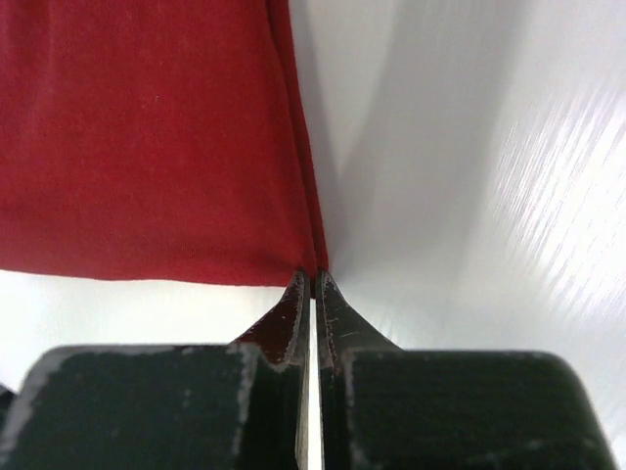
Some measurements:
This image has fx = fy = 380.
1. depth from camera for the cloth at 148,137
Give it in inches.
~6.0 in.
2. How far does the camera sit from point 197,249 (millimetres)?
~169 mm.
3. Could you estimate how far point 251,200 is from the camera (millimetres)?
~149 mm.
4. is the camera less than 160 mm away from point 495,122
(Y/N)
Y.
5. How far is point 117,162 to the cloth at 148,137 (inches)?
~0.9 in.
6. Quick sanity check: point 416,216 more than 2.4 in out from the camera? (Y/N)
Y.
